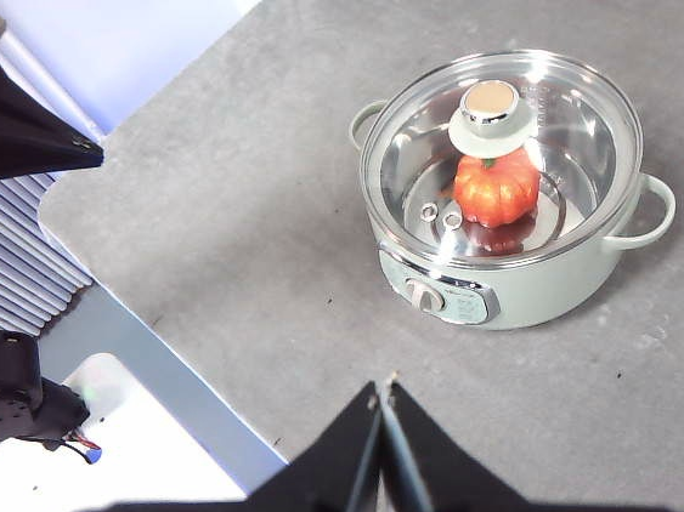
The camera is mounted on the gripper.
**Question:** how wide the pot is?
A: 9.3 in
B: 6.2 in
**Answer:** A

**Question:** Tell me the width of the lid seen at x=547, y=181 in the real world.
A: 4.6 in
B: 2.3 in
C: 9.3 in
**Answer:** C

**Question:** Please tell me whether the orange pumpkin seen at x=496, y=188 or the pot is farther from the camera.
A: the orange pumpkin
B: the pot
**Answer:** A

